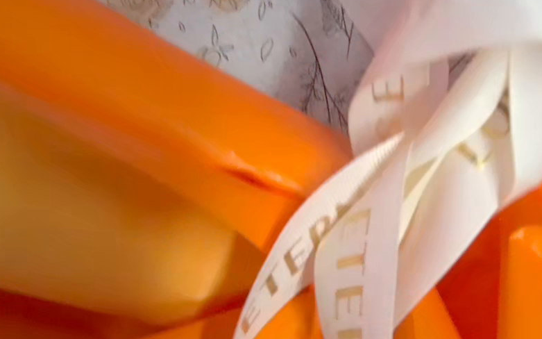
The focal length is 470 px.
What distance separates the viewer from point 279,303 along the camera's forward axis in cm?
11.8

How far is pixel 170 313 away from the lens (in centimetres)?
12.4

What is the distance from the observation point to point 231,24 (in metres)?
0.214

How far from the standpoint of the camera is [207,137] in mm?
114

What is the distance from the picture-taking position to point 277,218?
11.6 cm
